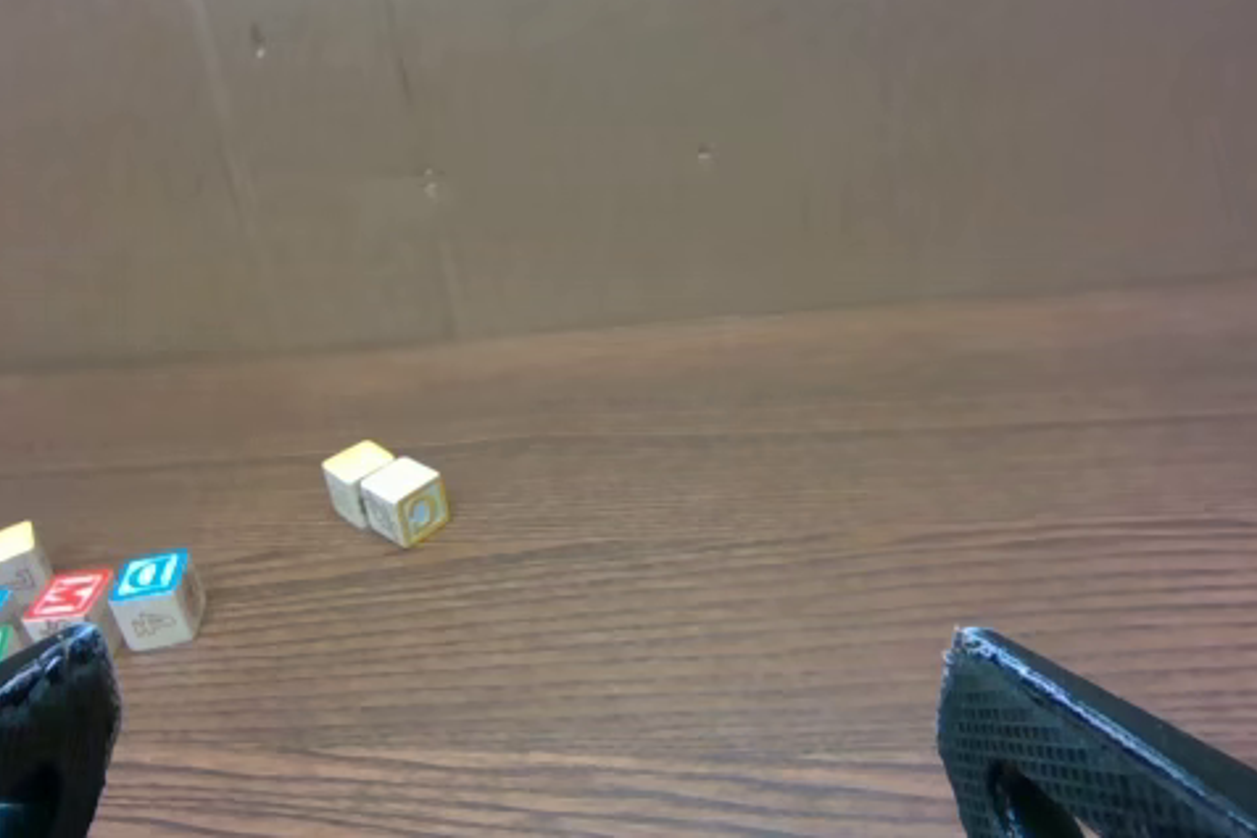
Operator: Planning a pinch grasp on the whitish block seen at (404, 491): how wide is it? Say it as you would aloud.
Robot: Four centimetres
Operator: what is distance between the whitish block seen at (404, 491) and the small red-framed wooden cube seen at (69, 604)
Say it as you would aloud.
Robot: Sixteen centimetres
